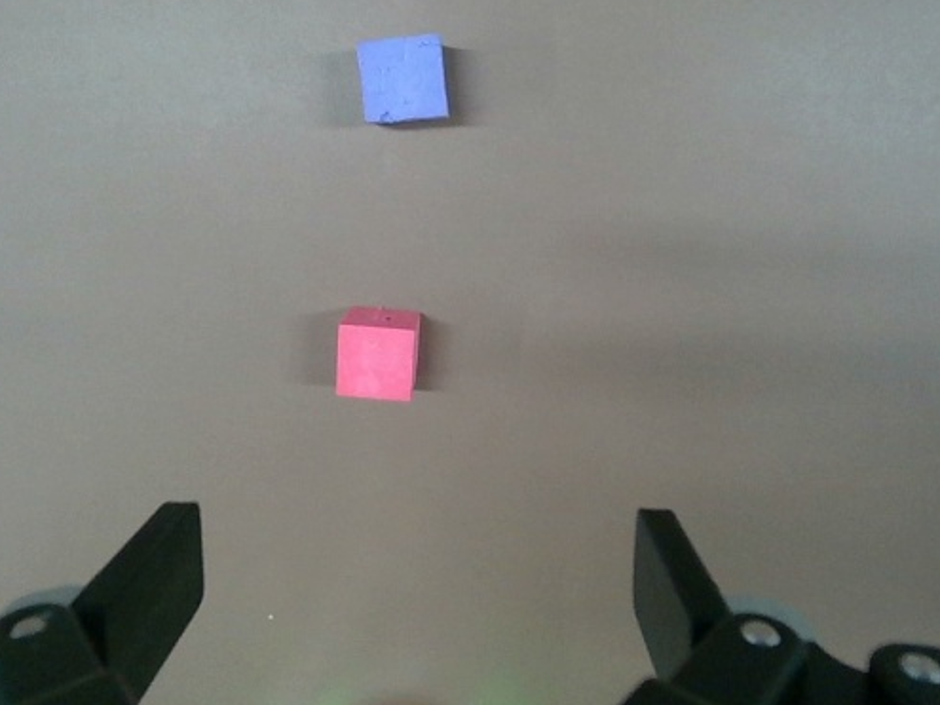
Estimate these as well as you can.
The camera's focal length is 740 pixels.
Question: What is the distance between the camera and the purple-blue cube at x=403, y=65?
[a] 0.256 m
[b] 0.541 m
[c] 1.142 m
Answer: b

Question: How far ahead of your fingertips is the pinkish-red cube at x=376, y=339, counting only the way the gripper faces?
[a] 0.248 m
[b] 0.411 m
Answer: b

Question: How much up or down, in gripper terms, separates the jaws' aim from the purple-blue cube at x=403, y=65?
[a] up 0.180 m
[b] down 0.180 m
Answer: a

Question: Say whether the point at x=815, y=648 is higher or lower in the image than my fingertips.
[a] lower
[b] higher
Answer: a

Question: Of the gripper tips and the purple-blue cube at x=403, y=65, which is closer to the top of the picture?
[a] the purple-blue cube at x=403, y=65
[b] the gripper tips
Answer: a

